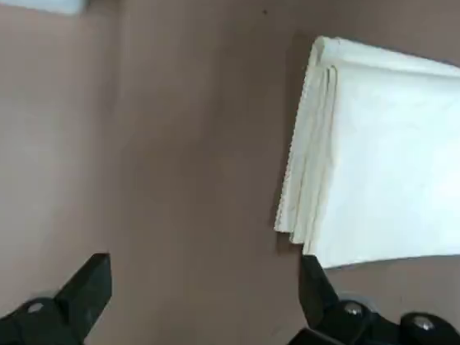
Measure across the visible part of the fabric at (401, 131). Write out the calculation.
True size ~ 25.5 cm
Opposite edges: (376, 259), (416, 57)
Size in pixels = sqrt((416 - 376)**2 + (259 - 57)**2) = 206 px
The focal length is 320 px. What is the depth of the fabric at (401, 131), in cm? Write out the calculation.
Distance = focal length * true size / size in pixels = 320 * 25.5 / 206 = 39.6 cm
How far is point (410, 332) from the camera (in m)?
0.087
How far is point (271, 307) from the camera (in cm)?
40.3
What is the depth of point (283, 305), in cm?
40.8
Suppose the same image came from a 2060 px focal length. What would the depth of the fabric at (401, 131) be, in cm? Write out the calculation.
Distance = focal length * true size / size in pixels = 2060 * 25.5 / 206 = 255.0 cm
